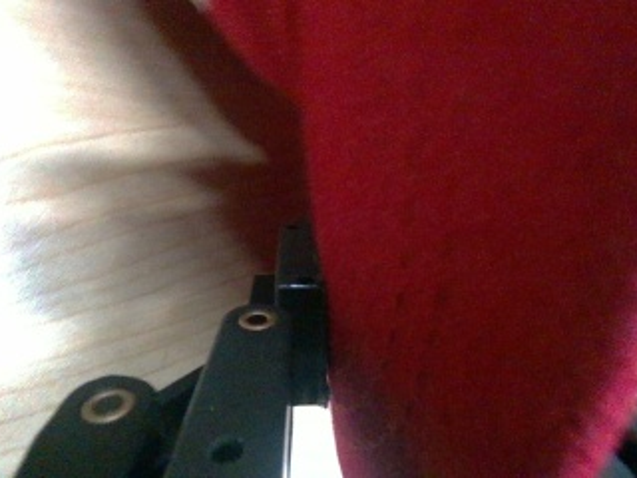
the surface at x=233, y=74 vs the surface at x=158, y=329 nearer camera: the surface at x=158, y=329
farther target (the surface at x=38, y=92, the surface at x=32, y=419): the surface at x=38, y=92
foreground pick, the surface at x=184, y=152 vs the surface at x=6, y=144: the surface at x=6, y=144
